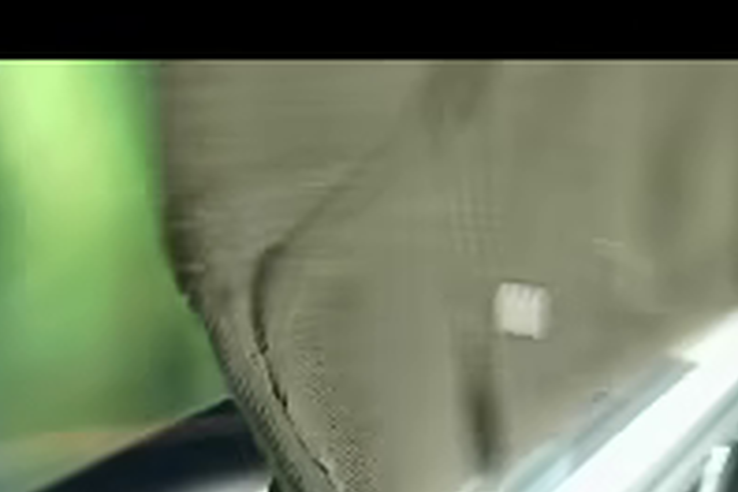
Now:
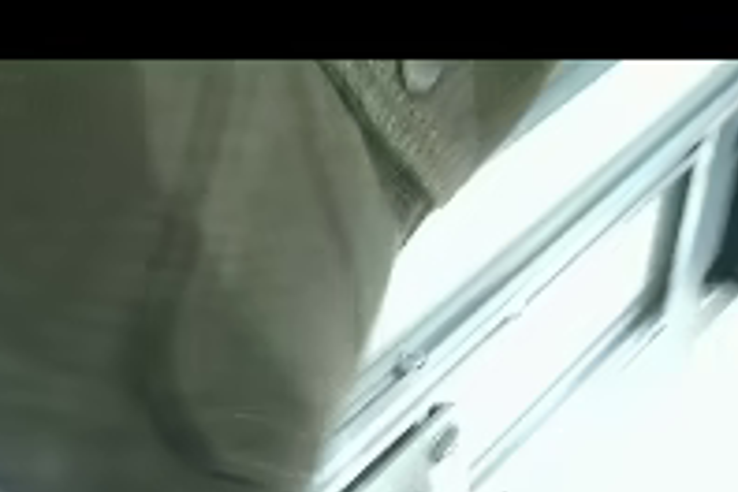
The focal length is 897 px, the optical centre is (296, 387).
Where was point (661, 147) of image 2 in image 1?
[685, 468]
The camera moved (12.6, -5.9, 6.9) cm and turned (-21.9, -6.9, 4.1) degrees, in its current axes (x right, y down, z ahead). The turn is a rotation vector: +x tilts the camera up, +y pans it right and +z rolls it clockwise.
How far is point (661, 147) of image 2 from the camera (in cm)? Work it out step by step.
Match in image 1: (685, 468)
Lens distortion: small
Corrected for the turn = (685, 468) rotated by (21.9, 6.9, -4.1) degrees = (837, 74)
Parallax in x = 837 - 661 = 176 px
Pixels from centre = 837 - 296 = 541 px
Depth = (focal length × move right - pixels from centre × move ahead) / parallax = (897 × 12.6 - 541 × 6.9) / 176 = (11302.2 - 3732.9) / 176 = 7569.3 / 176 = 43.0 cm
